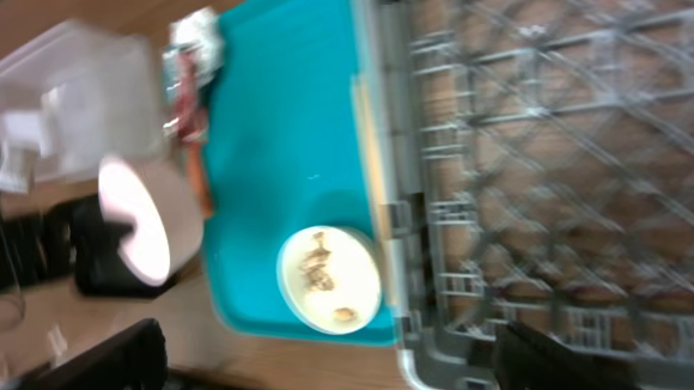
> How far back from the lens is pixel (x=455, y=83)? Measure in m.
0.357
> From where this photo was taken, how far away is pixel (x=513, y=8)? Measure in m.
0.325
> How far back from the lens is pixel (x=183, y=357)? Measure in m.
0.658
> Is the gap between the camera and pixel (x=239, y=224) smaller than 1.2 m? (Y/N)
Y.
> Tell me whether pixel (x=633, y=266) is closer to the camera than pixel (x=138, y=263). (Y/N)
Y.
